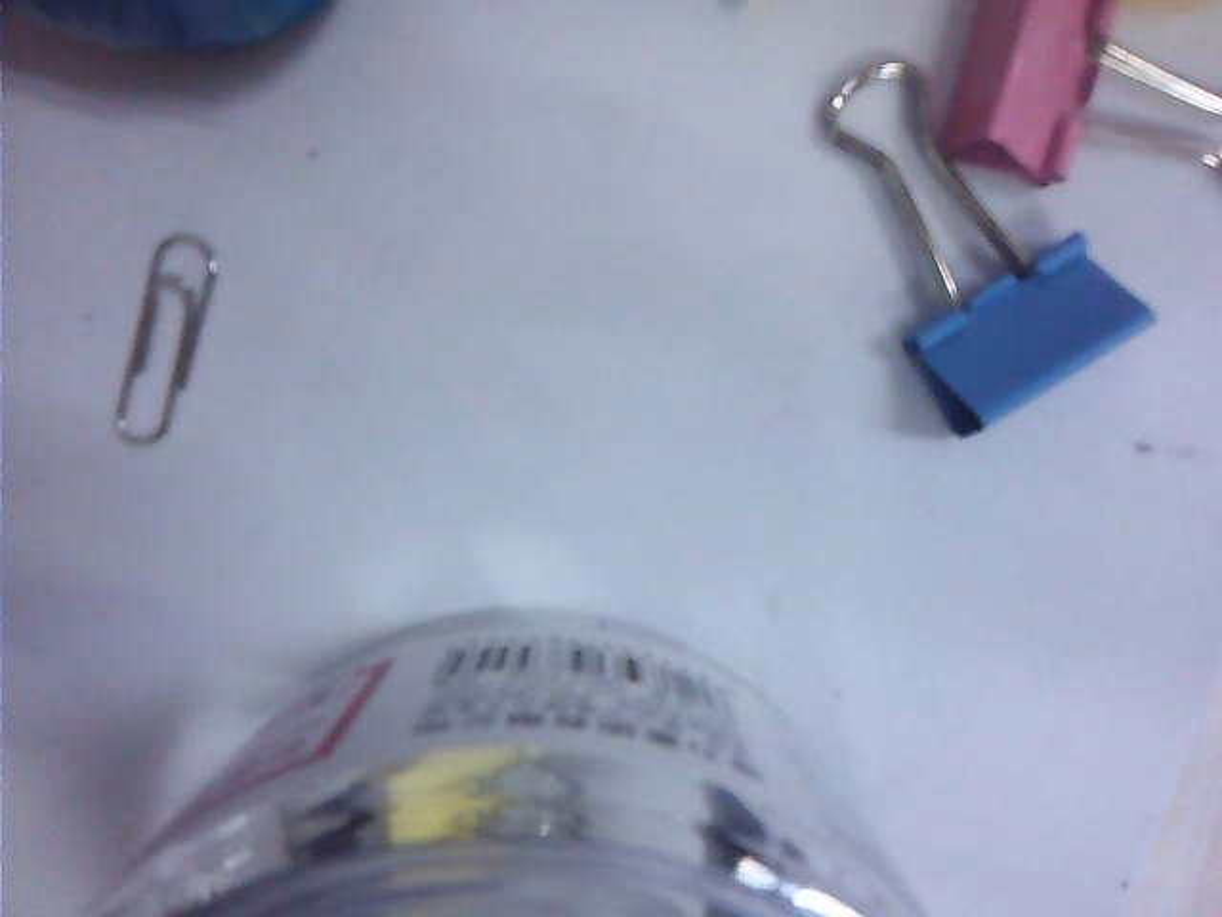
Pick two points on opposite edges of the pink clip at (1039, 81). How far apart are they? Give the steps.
Physical size ≈ 1.6 cm
Endpoints: (965, 60), (1089, 95)
Size in the image = sqrt((1089 - 965)^2 + (95 - 60)^2) = 129 px
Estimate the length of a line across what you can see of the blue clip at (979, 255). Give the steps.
Physical size ≈ 4.7 cm
Endpoints: (865, 72), (1058, 381)
Size in the image = sqrt((1058 - 865)^2 + (381 - 72)^2) = 364 px
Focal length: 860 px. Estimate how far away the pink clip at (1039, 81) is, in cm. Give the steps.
Depth = focal length * physical size / size in the image = 860 * 1.6 / 129 = 10.7 cm
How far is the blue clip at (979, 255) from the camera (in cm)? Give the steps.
Depth = focal length * physical size / size in the image = 860 * 4.7 / 364 = 11.1 cm
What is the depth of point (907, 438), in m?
0.12
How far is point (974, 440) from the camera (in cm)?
12.1
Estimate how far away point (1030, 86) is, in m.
0.11
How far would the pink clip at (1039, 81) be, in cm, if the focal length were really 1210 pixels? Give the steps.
Depth = focal length * physical size / size in the image = 1210 * 1.6 / 129 = 15.0 cm
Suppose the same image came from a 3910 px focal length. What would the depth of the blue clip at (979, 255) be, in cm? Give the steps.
Depth = focal length * physical size / size in the image = 3910 * 4.7 / 364 = 50.5 cm
